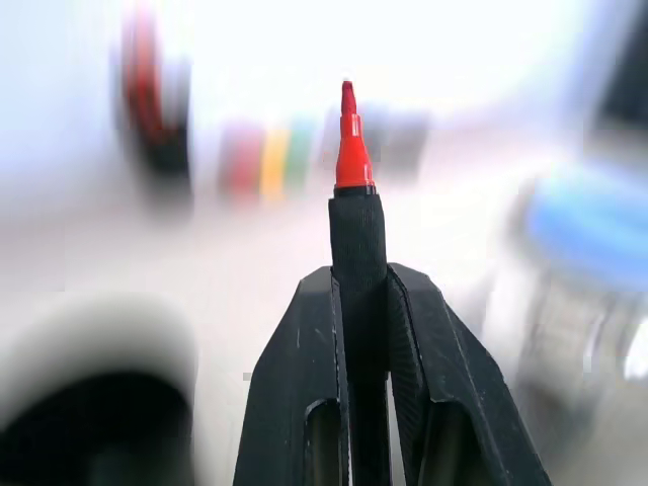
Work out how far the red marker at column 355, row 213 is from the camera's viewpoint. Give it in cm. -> In camera coordinates, the red marker at column 355, row 213 has a depth of 9.2 cm.
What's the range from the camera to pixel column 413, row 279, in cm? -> From where the picture was taken, pixel column 413, row 279 is about 8.5 cm away.
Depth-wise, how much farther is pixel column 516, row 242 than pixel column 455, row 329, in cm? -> In this image, pixel column 516, row 242 is behind pixel column 455, row 329 by roughly 37.8 cm.
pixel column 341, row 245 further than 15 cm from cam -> Nope.
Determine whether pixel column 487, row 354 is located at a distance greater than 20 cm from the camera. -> Nope.
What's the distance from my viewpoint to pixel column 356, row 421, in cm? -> Pixel column 356, row 421 sits 9.1 cm from the camera.
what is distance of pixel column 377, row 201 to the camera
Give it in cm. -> Relative to the camera, pixel column 377, row 201 sits at a depth of 9.4 cm.
